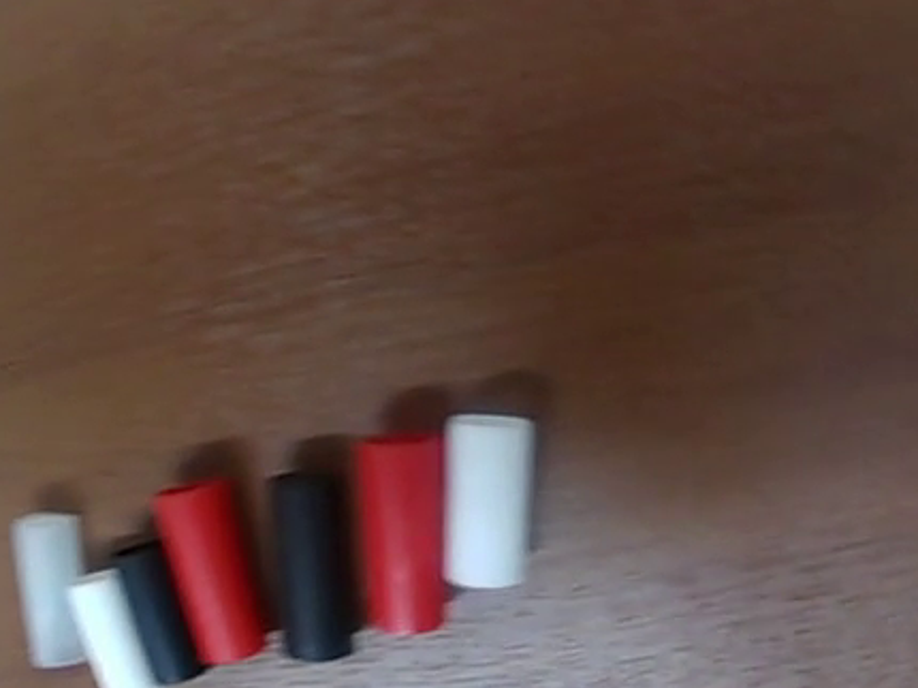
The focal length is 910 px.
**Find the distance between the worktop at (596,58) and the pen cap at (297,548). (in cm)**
roughly 11.4 centimeters

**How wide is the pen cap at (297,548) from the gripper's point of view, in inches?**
roughly 0.6 inches

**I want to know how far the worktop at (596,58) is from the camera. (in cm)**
roughly 17.0 centimeters

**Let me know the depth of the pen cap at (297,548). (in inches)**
roughly 7.0 inches

